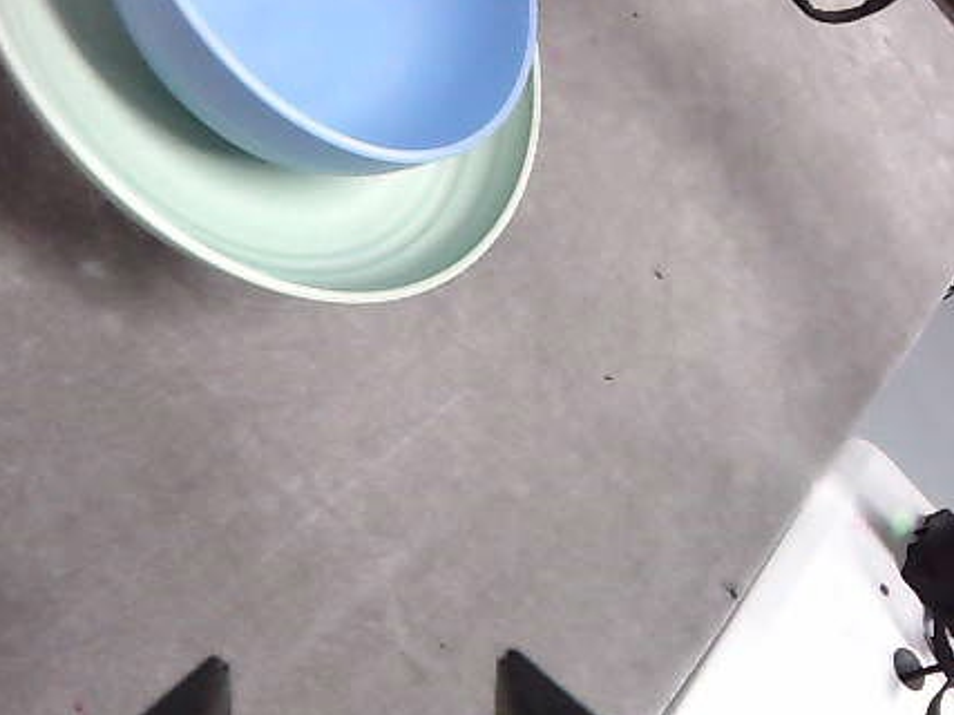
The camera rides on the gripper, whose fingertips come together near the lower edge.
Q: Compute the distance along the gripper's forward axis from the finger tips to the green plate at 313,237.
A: 25.8 centimeters
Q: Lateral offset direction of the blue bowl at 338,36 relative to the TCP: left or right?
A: left
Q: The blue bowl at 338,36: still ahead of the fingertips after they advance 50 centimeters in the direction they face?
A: nope
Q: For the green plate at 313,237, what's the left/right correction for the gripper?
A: left by 2.0 centimeters
